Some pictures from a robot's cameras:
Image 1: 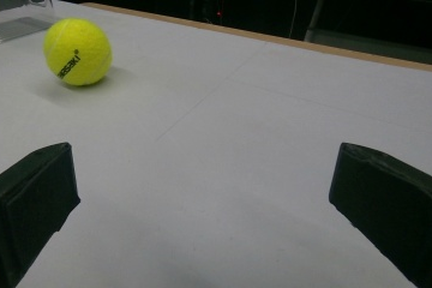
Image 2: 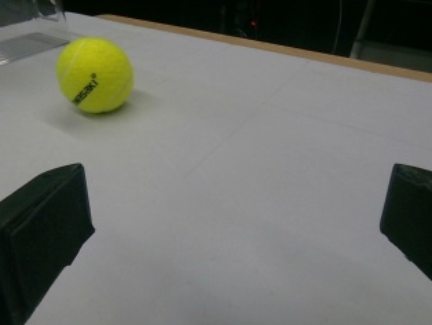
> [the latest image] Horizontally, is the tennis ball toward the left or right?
left
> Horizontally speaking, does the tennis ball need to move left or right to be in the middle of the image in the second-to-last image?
right
